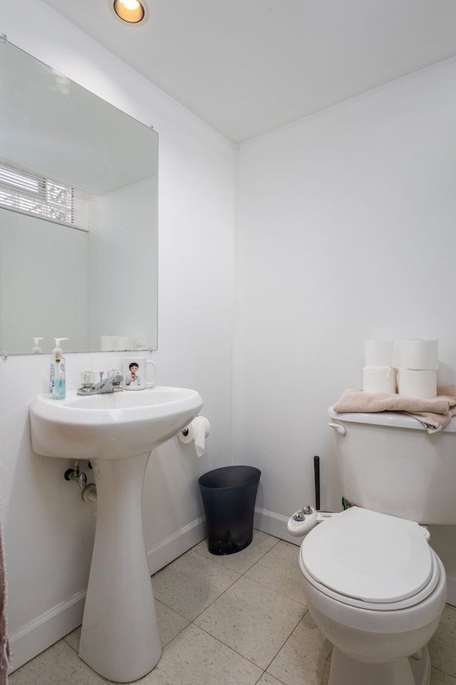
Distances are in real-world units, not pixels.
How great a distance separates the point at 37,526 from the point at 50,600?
0.91ft

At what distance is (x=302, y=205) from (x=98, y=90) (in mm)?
1024

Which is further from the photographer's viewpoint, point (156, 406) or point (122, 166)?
point (122, 166)

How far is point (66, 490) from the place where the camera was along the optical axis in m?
1.29

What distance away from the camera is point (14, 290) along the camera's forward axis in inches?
46.3

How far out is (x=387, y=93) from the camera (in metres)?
1.56

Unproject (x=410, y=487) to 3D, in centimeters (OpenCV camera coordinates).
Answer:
(65, 51, 123)

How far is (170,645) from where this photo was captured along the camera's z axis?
1.23m

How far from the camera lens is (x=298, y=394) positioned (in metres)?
1.83

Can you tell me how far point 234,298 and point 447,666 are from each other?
1757 mm

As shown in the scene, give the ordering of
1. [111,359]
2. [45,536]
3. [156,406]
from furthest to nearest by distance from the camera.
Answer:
[111,359] → [45,536] → [156,406]

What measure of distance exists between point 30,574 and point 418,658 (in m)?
1.27

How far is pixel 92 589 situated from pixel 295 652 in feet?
2.35

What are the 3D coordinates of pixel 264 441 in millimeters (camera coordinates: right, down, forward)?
(203, 545, 1953)

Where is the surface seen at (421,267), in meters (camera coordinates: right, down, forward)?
(0.82, -0.32, 1.47)

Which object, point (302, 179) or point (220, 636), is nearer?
point (220, 636)

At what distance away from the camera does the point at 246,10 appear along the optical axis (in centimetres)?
123

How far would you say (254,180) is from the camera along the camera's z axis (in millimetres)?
1998

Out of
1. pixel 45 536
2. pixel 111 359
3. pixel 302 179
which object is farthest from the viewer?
pixel 302 179

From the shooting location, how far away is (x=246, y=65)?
1473 millimetres

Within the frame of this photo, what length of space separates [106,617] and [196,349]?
3.65ft

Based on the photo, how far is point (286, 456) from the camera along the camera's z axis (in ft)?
6.13

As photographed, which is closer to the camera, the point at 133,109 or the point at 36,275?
the point at 36,275
